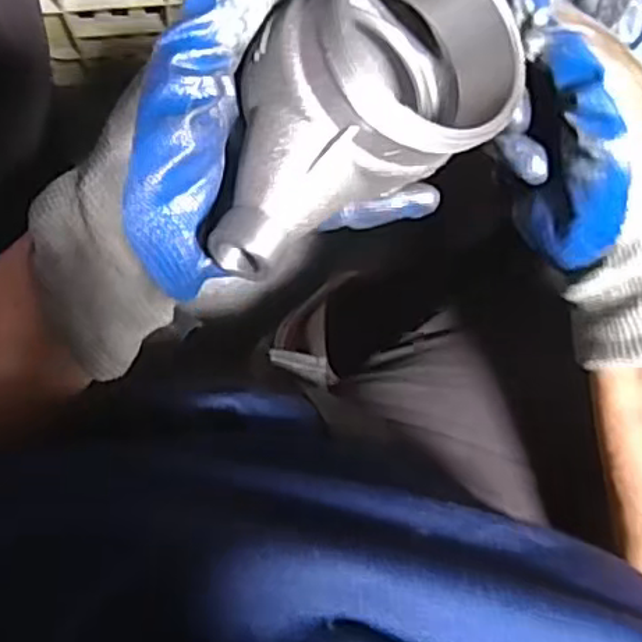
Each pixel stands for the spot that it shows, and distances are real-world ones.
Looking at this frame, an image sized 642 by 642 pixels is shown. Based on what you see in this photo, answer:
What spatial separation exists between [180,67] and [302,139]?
0.165 ft

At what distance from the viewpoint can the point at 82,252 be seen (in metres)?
0.263

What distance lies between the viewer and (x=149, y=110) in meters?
0.257

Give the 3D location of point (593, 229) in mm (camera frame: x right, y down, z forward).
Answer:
(99, -37, 308)

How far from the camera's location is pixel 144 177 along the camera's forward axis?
259mm

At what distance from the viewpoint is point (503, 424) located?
1.389ft

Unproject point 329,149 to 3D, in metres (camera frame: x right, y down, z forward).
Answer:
(0.002, -0.060, 0.263)

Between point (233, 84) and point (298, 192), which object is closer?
point (298, 192)

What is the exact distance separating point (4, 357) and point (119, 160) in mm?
79

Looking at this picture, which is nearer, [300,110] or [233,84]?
[300,110]

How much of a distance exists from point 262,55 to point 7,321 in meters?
0.134

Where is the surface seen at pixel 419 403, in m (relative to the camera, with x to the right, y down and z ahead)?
(0.048, 0.040, 0.429)

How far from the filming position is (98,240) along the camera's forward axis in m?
0.263

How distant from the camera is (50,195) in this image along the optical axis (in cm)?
26.7

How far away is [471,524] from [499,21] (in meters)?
0.173

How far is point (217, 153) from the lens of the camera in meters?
0.273

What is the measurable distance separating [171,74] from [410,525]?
0.164 meters

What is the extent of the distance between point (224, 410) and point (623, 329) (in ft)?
0.503

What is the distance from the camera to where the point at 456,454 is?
16.36 inches

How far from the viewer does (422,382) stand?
43.8 cm
